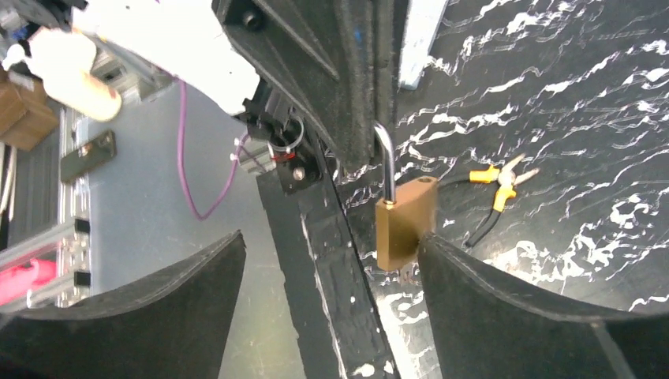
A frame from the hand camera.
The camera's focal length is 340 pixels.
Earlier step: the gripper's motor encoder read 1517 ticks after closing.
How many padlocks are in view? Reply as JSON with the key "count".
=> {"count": 1}
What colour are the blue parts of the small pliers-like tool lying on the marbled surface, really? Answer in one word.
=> Yellow
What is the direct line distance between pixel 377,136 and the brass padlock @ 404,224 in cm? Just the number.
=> 3.8
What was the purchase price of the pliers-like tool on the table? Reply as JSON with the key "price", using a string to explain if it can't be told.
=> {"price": "can't tell from the photo"}
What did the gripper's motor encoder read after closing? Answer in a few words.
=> 1517 ticks
